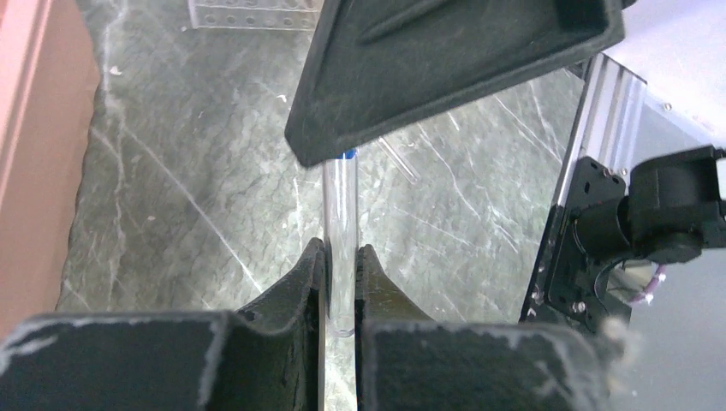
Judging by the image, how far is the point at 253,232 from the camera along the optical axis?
1.058 feet

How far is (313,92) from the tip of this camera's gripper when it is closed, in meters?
0.075

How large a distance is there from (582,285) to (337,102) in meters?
0.399

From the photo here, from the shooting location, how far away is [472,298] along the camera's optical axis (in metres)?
0.365

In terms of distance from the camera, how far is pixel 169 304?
0.288 metres

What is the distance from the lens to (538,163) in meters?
0.439

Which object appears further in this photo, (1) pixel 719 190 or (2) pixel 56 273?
(1) pixel 719 190

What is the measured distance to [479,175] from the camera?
409 millimetres

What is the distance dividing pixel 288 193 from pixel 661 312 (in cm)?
44.9

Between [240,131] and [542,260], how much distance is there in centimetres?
34.0

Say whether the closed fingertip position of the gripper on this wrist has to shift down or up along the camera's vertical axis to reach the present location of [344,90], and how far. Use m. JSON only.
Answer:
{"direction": "up", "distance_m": 0.046}

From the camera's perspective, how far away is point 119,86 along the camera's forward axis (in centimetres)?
32.4

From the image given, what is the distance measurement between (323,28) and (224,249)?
10.26 inches

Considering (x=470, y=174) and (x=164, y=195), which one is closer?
(x=164, y=195)

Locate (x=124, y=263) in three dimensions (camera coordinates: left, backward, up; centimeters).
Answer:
(18.6, -28.7, -4.3)

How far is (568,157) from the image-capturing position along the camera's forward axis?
459mm

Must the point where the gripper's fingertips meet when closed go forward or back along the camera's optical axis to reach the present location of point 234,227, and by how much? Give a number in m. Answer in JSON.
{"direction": "forward", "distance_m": 0.170}

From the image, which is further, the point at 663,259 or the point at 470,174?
the point at 470,174

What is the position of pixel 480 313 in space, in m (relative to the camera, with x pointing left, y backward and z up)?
(-0.117, -0.363, -0.104)

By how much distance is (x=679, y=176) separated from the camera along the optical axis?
0.997ft

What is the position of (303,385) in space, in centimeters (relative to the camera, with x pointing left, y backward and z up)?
(1.2, -7.6, -3.7)

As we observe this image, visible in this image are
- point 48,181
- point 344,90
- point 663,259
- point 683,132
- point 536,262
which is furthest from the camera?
point 683,132

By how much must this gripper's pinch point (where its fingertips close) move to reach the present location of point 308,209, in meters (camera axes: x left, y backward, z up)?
(0.043, -0.193, 0.016)

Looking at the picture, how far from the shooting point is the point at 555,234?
0.414 m

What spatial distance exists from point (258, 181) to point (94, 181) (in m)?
0.129

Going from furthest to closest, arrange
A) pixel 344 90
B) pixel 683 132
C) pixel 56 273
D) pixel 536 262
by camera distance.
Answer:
1. pixel 683 132
2. pixel 536 262
3. pixel 56 273
4. pixel 344 90

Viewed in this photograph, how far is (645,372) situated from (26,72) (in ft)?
1.889
